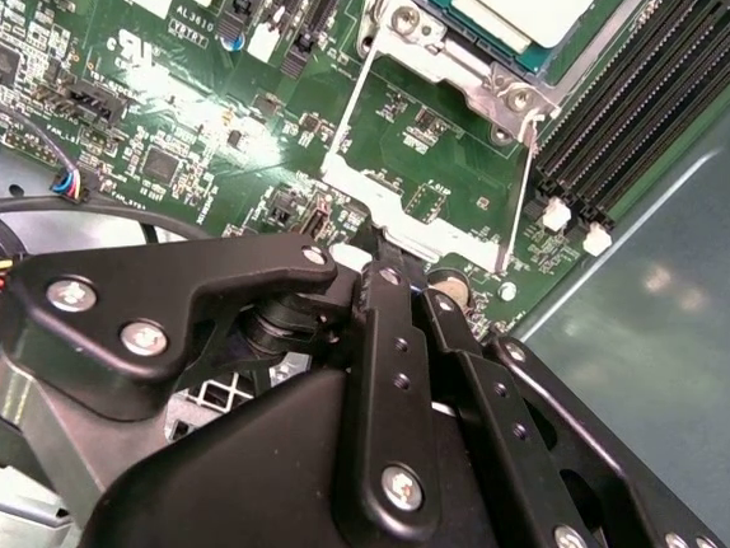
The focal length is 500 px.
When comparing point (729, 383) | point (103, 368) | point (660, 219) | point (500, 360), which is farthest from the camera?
point (660, 219)

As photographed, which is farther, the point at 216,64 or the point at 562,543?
the point at 216,64

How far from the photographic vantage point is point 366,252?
0.488ft

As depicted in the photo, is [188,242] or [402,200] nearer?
[188,242]

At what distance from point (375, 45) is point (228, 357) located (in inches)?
4.31

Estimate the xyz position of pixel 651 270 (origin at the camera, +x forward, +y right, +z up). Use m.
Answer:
(0.180, 0.101, 0.001)

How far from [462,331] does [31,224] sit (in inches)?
7.42

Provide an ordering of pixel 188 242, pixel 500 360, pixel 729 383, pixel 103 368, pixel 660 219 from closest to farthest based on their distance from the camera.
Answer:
pixel 103 368 < pixel 188 242 < pixel 500 360 < pixel 729 383 < pixel 660 219

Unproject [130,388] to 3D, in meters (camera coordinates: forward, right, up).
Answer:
(0.064, -0.030, -0.015)

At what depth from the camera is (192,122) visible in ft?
0.571

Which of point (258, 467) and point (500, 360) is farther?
point (500, 360)

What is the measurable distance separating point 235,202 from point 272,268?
0.099 metres

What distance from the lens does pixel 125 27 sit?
0.157 meters

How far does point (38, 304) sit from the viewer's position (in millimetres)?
64

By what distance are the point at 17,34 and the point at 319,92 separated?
0.323 ft

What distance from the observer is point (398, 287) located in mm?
118

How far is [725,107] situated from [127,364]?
0.207 meters

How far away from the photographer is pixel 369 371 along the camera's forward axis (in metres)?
0.082

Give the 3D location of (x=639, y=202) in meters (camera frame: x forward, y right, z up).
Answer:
(0.195, 0.105, 0.027)

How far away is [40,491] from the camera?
0.156 meters

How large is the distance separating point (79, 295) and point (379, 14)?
4.98 inches

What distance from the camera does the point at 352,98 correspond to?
0.168 meters

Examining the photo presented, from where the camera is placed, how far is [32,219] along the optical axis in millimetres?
205
